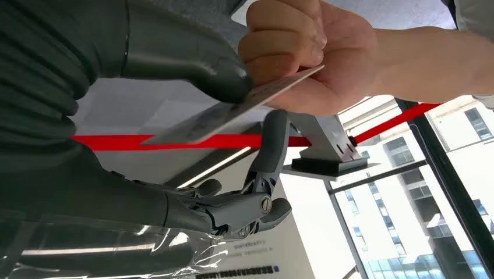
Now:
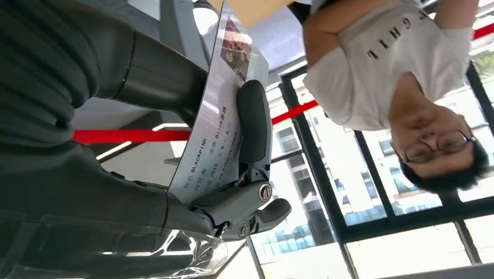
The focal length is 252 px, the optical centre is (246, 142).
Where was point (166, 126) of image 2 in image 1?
hidden
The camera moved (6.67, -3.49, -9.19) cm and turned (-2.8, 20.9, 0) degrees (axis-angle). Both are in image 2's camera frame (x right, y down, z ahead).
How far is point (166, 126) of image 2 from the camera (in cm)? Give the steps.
In image 1: hidden, so can't triangulate
Depth ≈ 227.2 cm
